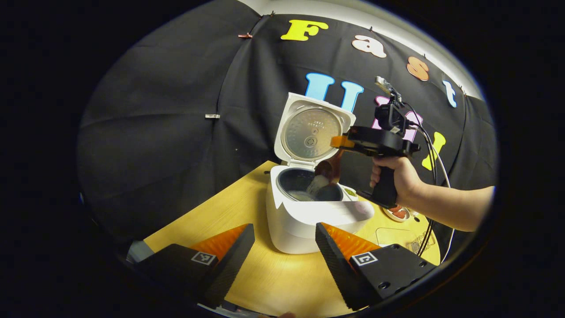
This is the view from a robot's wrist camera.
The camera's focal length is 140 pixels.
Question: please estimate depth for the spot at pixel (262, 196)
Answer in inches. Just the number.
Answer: 20.8

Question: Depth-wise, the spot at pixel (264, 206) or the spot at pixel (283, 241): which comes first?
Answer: spot at pixel (283, 241)

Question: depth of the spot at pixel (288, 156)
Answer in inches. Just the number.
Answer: 18.8

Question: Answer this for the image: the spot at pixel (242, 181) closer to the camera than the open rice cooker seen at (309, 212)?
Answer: no

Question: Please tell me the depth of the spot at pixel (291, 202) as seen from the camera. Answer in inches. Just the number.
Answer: 10.0

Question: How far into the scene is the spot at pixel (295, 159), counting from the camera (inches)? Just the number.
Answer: 19.4

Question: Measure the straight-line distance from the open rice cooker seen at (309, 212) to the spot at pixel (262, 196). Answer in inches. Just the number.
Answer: 12.6

